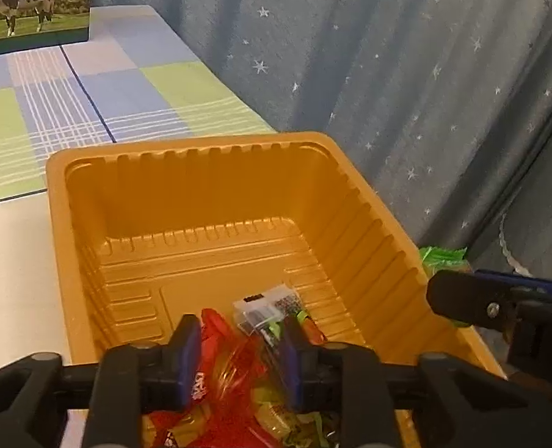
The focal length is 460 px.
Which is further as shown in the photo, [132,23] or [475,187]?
[475,187]

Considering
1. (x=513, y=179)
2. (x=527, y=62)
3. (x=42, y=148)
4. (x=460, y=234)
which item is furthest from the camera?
(x=460, y=234)

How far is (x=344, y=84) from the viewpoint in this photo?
1.018 m

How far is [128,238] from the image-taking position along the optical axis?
320 mm

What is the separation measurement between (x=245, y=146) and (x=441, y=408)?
273mm

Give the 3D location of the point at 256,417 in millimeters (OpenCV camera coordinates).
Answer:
(-9, 103, 229)

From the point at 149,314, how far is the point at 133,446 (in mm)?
231

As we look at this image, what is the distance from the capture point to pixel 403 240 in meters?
0.297

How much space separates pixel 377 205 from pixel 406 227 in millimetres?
954

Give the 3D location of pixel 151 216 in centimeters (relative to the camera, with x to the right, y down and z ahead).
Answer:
(-8.9, -0.5, 32.1)

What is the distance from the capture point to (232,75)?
860mm

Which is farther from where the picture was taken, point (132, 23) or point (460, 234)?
point (460, 234)

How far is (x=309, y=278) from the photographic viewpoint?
341 mm

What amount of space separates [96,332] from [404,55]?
0.954 m

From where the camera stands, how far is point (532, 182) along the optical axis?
3.676 ft

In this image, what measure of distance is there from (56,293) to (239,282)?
12.7 cm

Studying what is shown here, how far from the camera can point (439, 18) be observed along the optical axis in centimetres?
88.8

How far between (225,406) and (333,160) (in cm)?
20.2

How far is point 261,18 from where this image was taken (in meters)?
0.779

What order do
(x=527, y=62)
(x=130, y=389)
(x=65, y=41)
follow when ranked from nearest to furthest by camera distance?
(x=130, y=389) → (x=65, y=41) → (x=527, y=62)

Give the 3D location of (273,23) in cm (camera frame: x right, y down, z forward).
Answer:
(0.0, -37.0, 78.9)

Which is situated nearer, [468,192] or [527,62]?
[527,62]

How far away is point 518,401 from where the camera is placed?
0.076 meters
